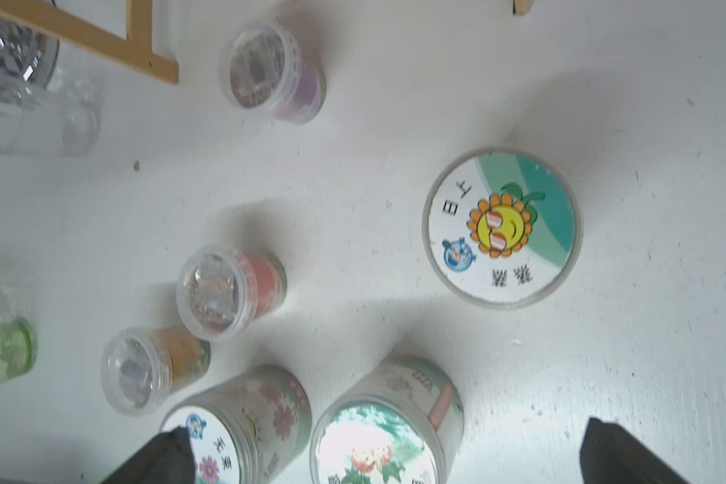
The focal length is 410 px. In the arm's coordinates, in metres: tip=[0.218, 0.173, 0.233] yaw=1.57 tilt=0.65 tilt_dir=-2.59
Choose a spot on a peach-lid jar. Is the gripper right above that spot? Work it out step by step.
Peach-lid jar: pixel (378, 451)
Going straight down, the gripper lands at: (472, 307)
Offset right in the picture ≈ -0.044 m
Offset up in the picture ≈ -0.069 m
Picture right, in the arm's axes = (cos(yaw), sin(yaw)) = (cos(1.57), sin(1.57)) = (0.001, 1.000)
Picture up, in the arm's axes = (-sin(yaw), cos(yaw)) = (-1.000, 0.001)
Move = offset right * picture right + offset up * picture up = -0.044 * (0.001, 1.000) + (-0.069) * (-1.000, 0.001) = (0.069, -0.044) m
New position = tip + move = (0.218, 0.173) + (0.069, -0.044) = (0.287, 0.129) m
Length of the move = sqrt(0.069^2 + (-0.044)^2) = 0.082 m
Lined up (within 0.02 m)? 0.082 >= 0.02, so no
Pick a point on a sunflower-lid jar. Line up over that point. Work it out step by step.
Sunflower-lid jar: pixel (501, 224)
Going straight down, the gripper lands at: (472, 307)
Offset right in the picture ≈ 0.026 m
Offset up in the picture ≈ 0.052 m
Picture right, in the arm's axes = (cos(yaw), sin(yaw)) = (cos(1.57), sin(1.57)) = (0.001, 1.000)
Picture up, in the arm's axes = (-sin(yaw), cos(yaw)) = (-1.000, 0.001)
Move = offset right * picture right + offset up * picture up = 0.026 * (0.001, 1.000) + 0.052 * (-1.000, 0.001) = (-0.052, 0.026) m
New position = tip + move = (0.218, 0.173) + (-0.052, 0.026) = (0.166, 0.199) m
Length of the move = sqrt((-0.052)^2 + 0.026^2) = 0.058 m
Already lined up (within 0.02 m)? 0.058 >= 0.02, so no
